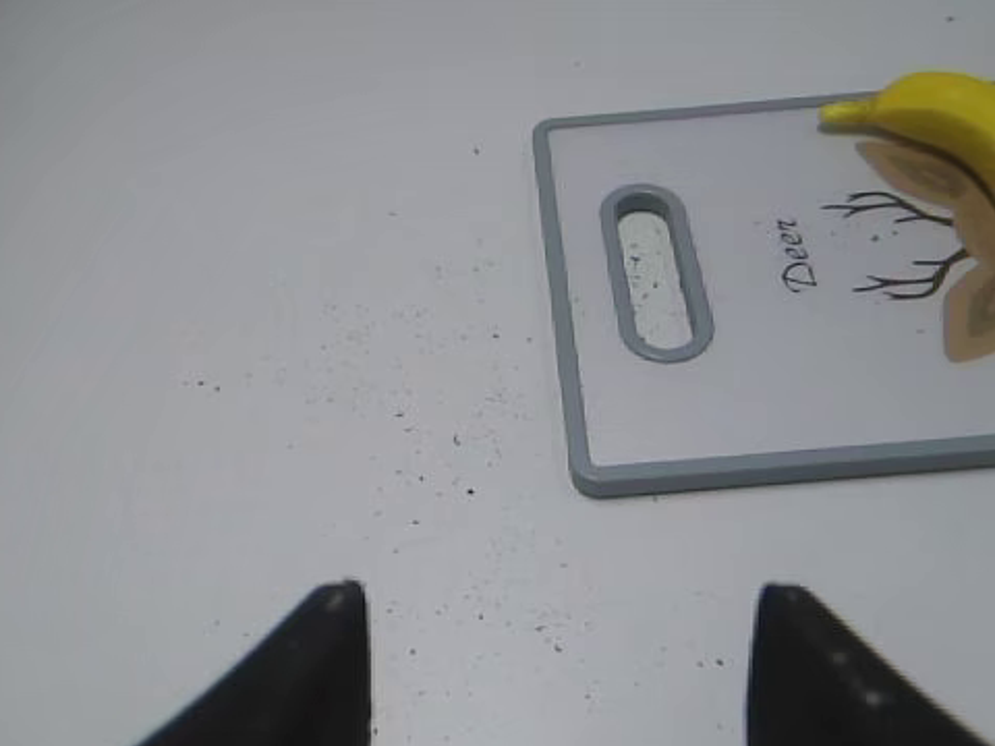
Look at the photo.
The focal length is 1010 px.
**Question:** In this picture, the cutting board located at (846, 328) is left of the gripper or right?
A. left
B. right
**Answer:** B. right

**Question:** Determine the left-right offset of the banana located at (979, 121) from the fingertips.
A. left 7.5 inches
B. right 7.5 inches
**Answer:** B. right 7.5 inches

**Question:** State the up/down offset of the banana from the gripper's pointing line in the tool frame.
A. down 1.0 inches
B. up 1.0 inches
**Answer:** B. up 1.0 inches

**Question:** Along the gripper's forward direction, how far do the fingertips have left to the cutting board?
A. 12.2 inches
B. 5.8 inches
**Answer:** A. 12.2 inches

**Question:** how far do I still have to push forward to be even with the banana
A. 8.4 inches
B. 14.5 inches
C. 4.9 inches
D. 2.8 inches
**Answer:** B. 14.5 inches

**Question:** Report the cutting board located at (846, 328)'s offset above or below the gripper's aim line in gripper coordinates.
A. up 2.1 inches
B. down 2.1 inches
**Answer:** B. down 2.1 inches

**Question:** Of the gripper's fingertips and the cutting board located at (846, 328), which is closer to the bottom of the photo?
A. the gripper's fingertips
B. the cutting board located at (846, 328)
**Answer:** A. the gripper's fingertips

